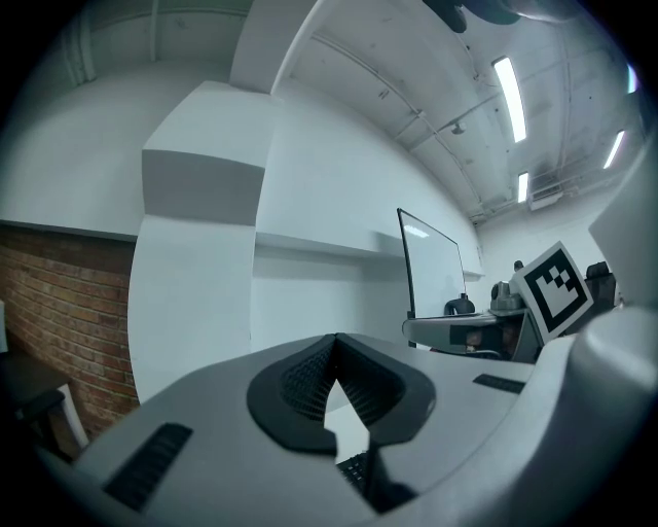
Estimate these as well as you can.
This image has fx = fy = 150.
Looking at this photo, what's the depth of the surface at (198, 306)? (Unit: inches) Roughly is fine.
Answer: I'd estimate 15 in.
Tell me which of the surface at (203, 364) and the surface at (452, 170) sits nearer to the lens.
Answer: The surface at (203, 364) is closest.
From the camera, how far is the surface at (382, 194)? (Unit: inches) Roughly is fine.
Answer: I'd say 43 in.
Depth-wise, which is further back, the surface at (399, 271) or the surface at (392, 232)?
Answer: The surface at (399, 271) lies farther out.
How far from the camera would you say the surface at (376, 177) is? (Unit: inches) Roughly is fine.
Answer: 44 in, roughly.
